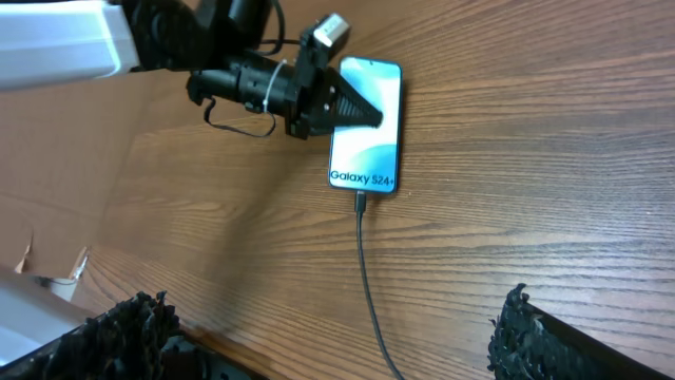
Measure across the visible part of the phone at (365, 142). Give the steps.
True size ≈ 14.5 cm
Edges: (361, 188), (373, 59)
Size in pixels = √((373 - 361)² + (188 - 59)²) = 130 px
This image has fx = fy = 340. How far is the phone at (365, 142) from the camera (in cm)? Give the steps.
Distance = focal length × true size / size in pixels = 340 × 14.5 / 130 = 37.9 cm
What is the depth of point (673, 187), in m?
0.251
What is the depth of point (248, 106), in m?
0.363
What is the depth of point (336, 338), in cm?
36.8
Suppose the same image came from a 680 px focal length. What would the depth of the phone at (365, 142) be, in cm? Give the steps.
Distance = focal length × true size / size in pixels = 680 × 14.5 / 130 = 75.8 cm
